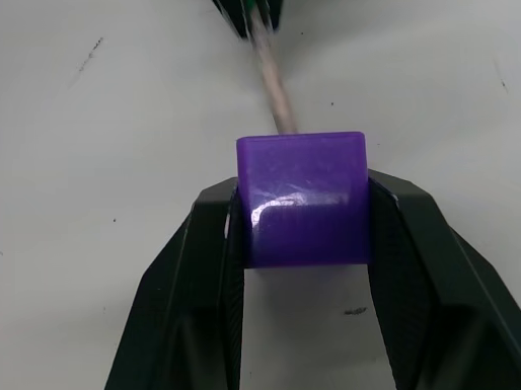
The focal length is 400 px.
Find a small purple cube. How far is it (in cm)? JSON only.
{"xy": [302, 198], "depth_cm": 8.3}
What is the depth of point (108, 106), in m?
0.124
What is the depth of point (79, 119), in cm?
12.3
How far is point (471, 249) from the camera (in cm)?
6.5
